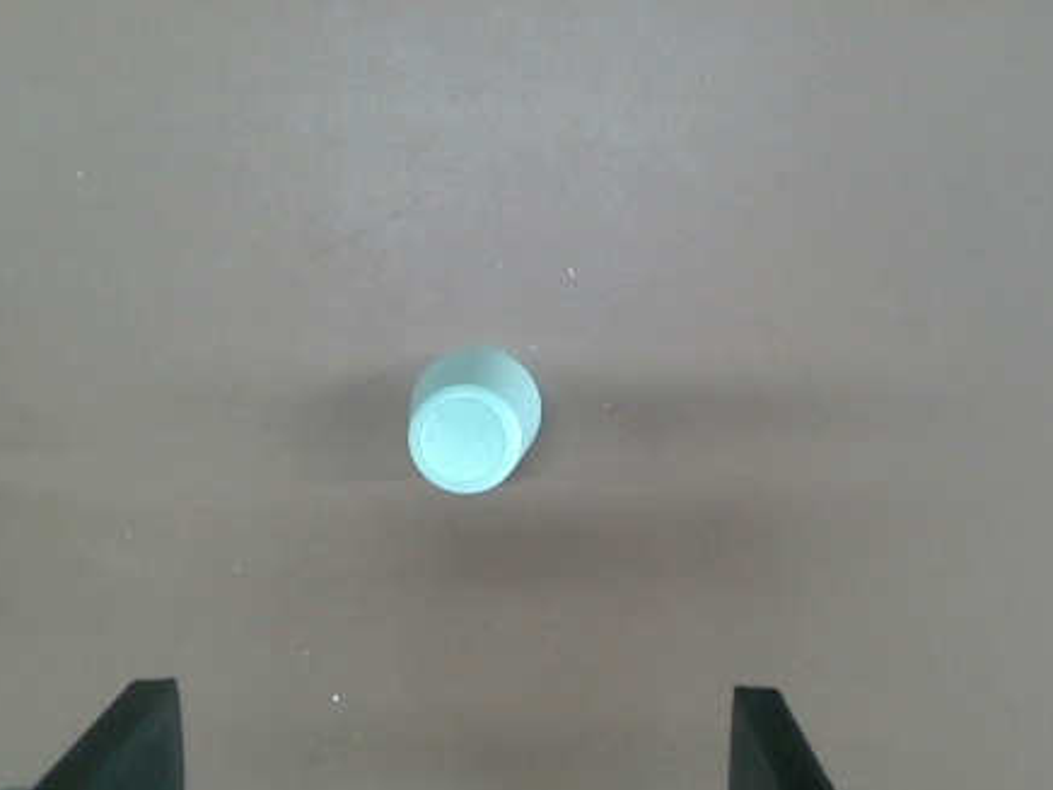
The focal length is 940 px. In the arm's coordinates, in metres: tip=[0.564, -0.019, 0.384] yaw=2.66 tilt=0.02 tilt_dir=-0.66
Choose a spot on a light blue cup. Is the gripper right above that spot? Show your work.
Light blue cup: at (476, 411)
Going straight down, the gripper lands at: (513, 419)
Error right in the picture ≈ -0.018 m
Error up in the picture ≈ 0.005 m
Picture right, in the arm's axes = (cos(yaw), sin(yaw)) = (cos(2.66), sin(2.66)) = (-0.886, 0.463)
Picture up, in the arm's axes = (-sin(yaw), cos(yaw)) = (-0.463, -0.886)
Move = error right × picture right + error up × picture up = -0.018 × (-0.886, 0.463) + 0.005 × (-0.463, -0.886) = (0.014, -0.013) m
Target = tip + move = (0.564, -0.019) + (0.014, -0.013) = (0.578, -0.032) m
Length of the move = √(0.014² + (-0.013)²) = 0.019 m
Lined up (within 0.02 m)? 0.019 < 0.02, so yes
